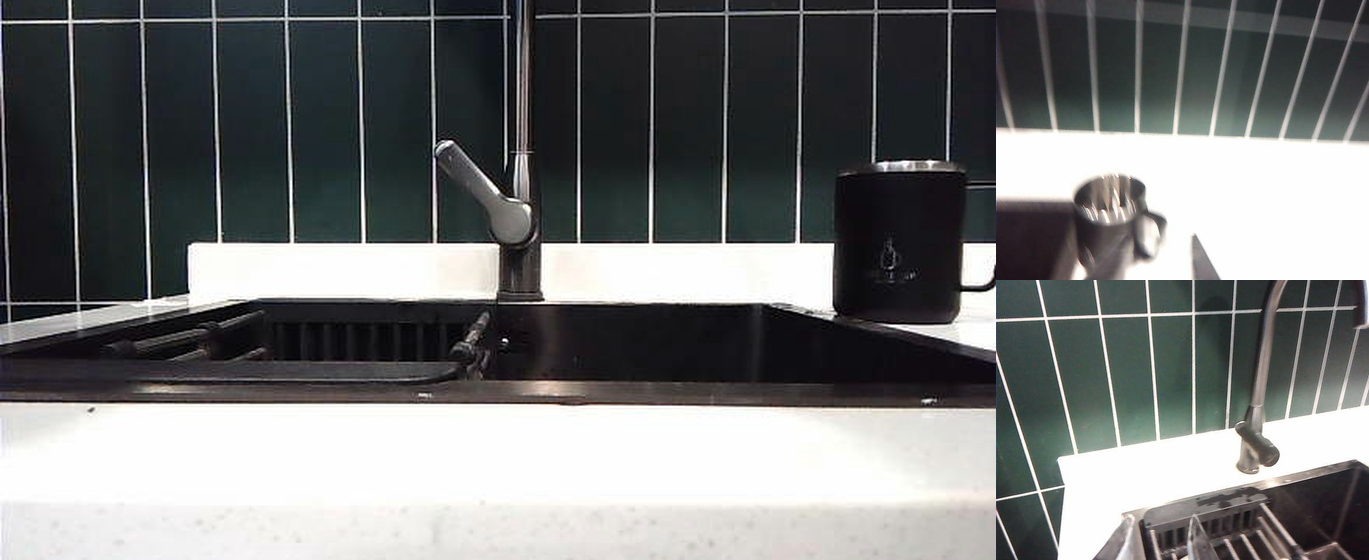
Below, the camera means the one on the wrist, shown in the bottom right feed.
Please estimate the fingertips' distance from the faucet located at <1258, 396>. Measure in cm. Tell me briefly.
Answer:
40.1 centimetres, roughly.
